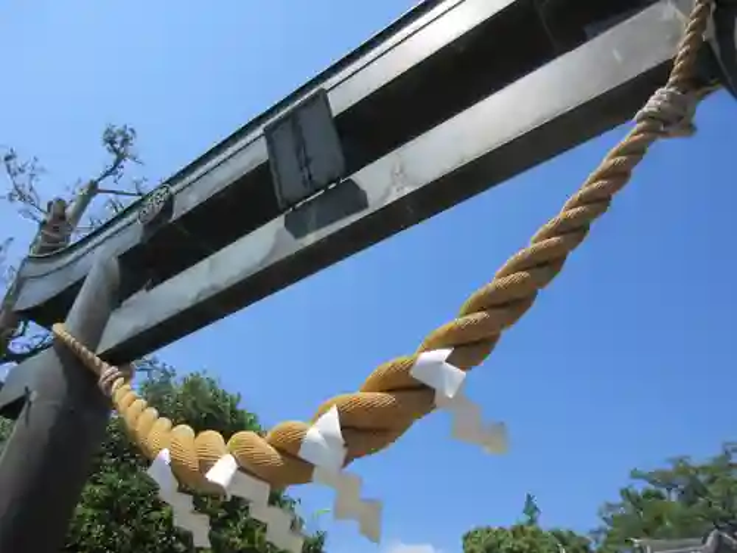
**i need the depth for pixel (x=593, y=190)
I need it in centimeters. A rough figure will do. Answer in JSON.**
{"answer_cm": 331}

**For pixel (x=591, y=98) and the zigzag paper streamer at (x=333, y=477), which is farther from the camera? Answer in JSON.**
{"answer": "pixel (x=591, y=98)"}

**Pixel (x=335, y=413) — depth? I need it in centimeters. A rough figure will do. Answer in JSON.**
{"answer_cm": 311}

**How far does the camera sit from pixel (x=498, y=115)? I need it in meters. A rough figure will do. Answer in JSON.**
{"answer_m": 4.52}

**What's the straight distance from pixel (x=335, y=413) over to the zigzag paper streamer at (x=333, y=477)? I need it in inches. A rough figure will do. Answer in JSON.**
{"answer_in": 8}

